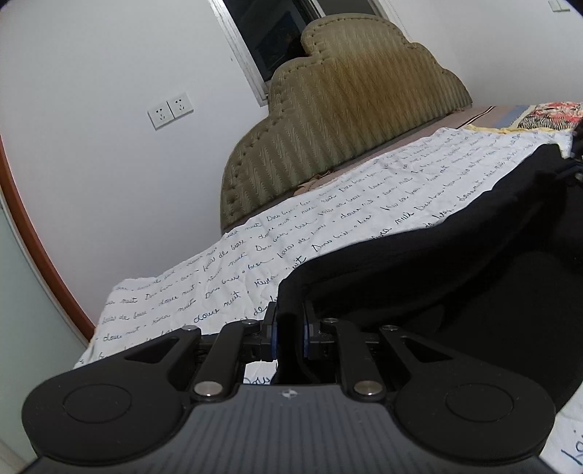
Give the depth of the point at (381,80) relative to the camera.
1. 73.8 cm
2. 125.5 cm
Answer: 2.
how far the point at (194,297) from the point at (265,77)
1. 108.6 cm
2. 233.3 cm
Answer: 1.
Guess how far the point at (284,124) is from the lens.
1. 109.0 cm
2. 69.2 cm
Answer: 1.
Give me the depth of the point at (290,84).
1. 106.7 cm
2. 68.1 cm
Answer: 1.
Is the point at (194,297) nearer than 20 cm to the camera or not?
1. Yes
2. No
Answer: 2.
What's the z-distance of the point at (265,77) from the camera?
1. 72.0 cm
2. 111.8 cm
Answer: 2.
